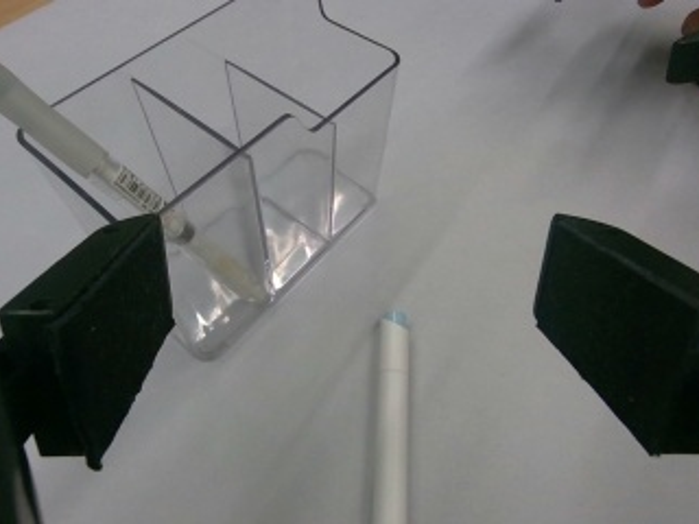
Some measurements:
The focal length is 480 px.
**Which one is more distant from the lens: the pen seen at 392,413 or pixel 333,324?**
pixel 333,324

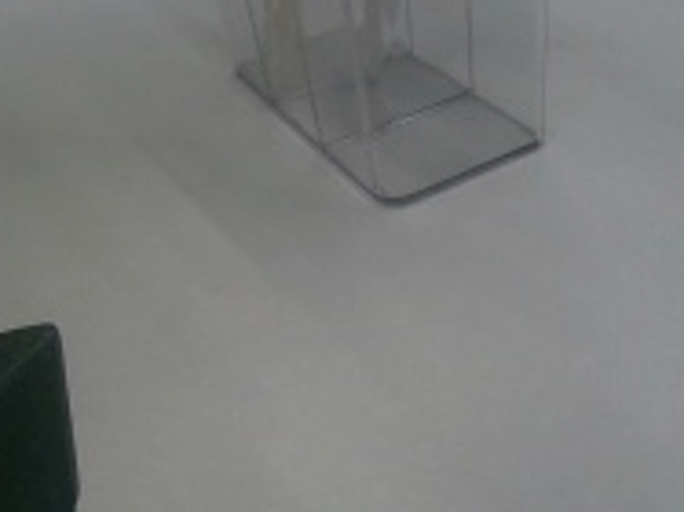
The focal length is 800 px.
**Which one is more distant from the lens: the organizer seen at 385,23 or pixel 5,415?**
organizer seen at 385,23

